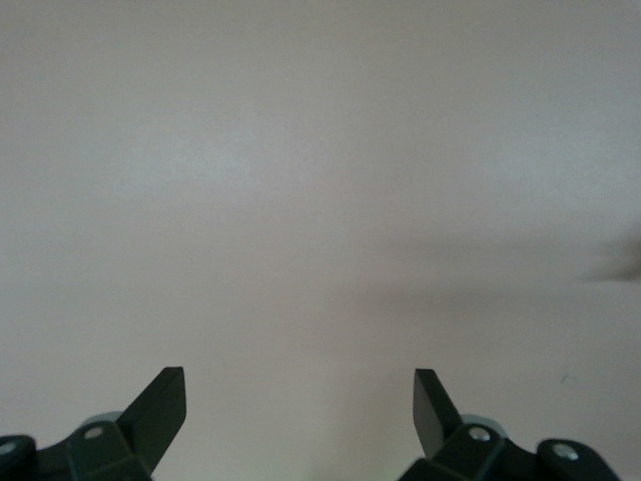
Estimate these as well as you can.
[request] I'd like the distance from the camera to the spot at (x=28, y=254).
[A] 0.667 m [B] 0.441 m [C] 1.007 m [D] 0.292 m
[reply] A
[request] I'd like the distance from the camera to the spot at (x=146, y=36).
[A] 0.612 m [B] 0.931 m
[reply] A
[request] I'd like the distance from the camera to the spot at (x=15, y=176).
[A] 0.650 m [B] 0.305 m [C] 0.143 m
[reply] A
[request] I'd like the distance from the camera to the spot at (x=496, y=96).
[A] 0.097 m [B] 0.601 m [C] 0.178 m [D] 0.327 m
[reply] B
[request] I'd like the distance from the camera to the spot at (x=219, y=341).
[A] 0.673 m [B] 1.464 m
[reply] A
[request] I'd like the distance from the camera to the spot at (x=179, y=125).
[A] 0.628 m [B] 0.879 m
[reply] A
